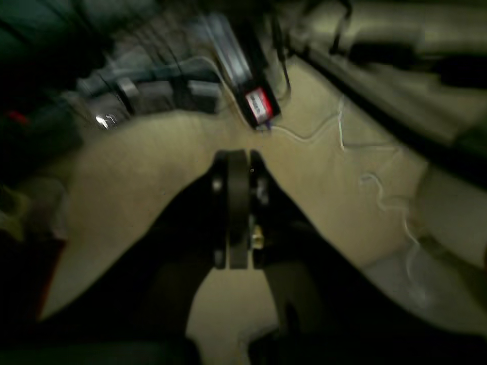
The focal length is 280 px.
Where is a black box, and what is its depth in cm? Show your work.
Pixel: (258, 103)
Opposite edges: (228, 20), (267, 123)
Size in pixels = √((267 - 228)² + (123 - 20)²) = 110 px
Physical size ≈ 28.7 cm
Distance = focal length × physical size / size in pixels = 280 × 28.7 / 110 = 73.1 cm
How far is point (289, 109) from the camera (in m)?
0.93
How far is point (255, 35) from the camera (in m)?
0.70
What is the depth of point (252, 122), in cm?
82.4
